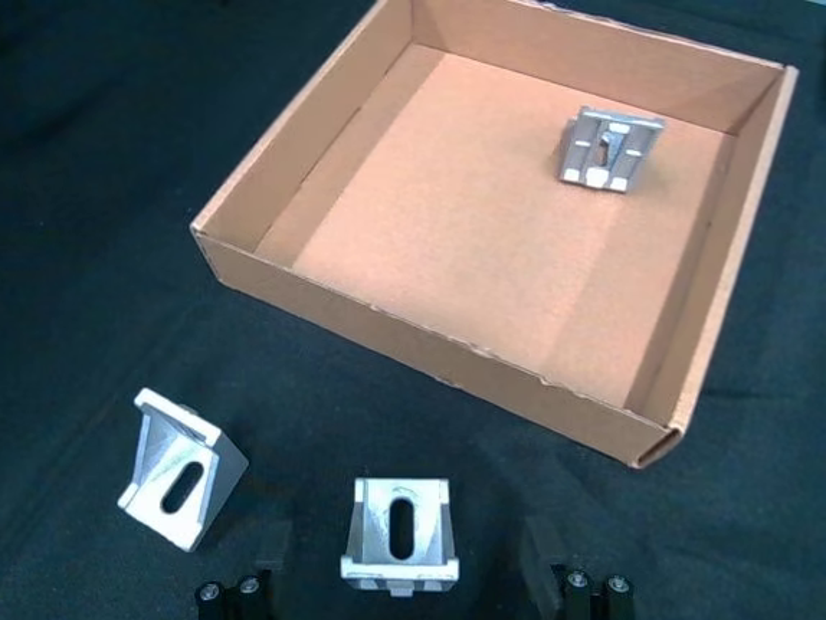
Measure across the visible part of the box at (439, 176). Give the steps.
True span ~ 20.0 cm
Edges: (275, 123), (736, 274)
Span in the image = sqrt((736 - 275)**2 + (274 - 123)**2) = 485 px
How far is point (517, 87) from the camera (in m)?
0.32
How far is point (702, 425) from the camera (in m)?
0.22
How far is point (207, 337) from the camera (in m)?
0.26
